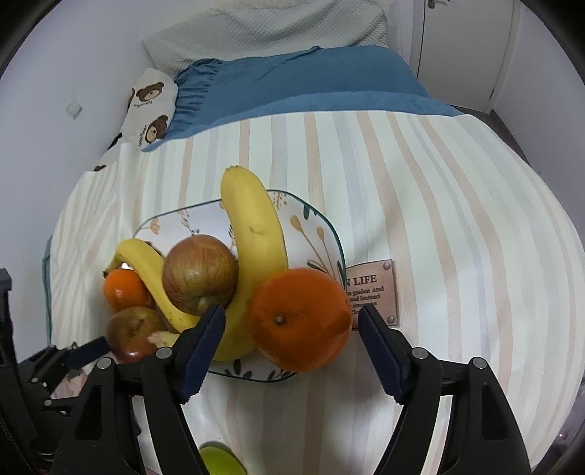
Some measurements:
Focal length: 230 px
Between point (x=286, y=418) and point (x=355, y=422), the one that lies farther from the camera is point (x=286, y=418).
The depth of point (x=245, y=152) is 9.3 in.
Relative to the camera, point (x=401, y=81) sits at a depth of 26.3 in.
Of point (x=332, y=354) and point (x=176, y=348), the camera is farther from point (x=332, y=354).
